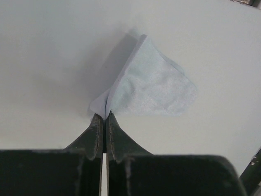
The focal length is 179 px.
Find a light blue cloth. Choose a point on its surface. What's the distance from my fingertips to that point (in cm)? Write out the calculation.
Where the fingertips would meet: pixel (105, 117), depth ≈ 14.9 cm
Light blue cloth: pixel (153, 90), depth ≈ 14.8 cm
Forward = object depth - fingertip depth = 14.8 - 14.9 = -0.1 cm
Right of the fingertips ≈ 4.1 cm
Down from the fingertips ≈ -2.2 cm
Distance = √(forward² + right² + down²) = √((-0.1)² + 4.1² + (-2.2)²) = 4.7 cm
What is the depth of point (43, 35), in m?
0.15
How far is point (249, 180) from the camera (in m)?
0.17
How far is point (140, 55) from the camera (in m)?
0.14
